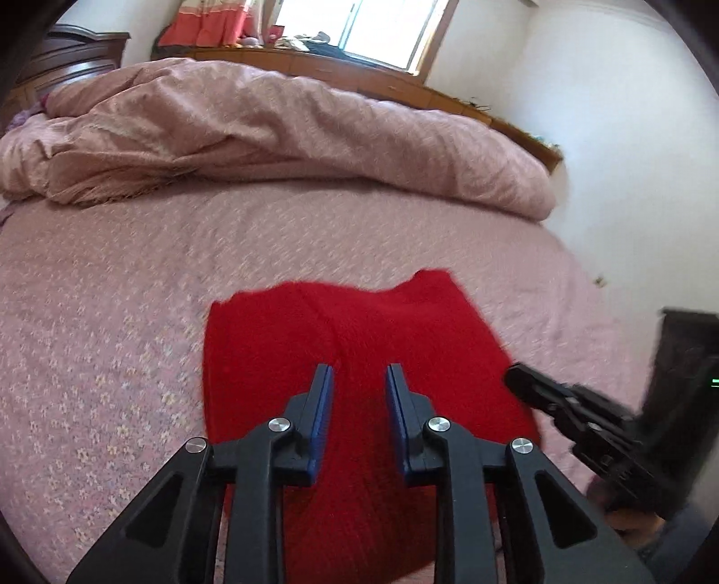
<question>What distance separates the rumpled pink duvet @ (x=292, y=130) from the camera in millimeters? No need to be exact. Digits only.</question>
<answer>335</answer>
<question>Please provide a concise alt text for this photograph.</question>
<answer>Gripper over red fabric on a bed</answer>
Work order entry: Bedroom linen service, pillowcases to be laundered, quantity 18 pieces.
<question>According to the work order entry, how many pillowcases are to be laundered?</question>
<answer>The work order entry specifies 18 pillowcases to be laundered.</answer>
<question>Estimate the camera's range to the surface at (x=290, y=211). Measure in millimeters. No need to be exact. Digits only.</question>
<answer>374</answer>
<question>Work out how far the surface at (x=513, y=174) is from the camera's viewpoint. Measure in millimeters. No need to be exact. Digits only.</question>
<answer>591</answer>
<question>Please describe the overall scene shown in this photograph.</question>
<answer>The photograph shows a bedroom in which a piece of red fabric lies on a bed with a pink floral cover, and a bunched pink duvet rests farther back. A dark two-fingered gripper extends over the fabric from the foreground, and another dark device is visible at the right. A bright window and a wooden ledge holding assorted items appear in the background.</answer>
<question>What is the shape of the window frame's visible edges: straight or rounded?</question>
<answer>The visible edges of the window frame are straight.</answer>
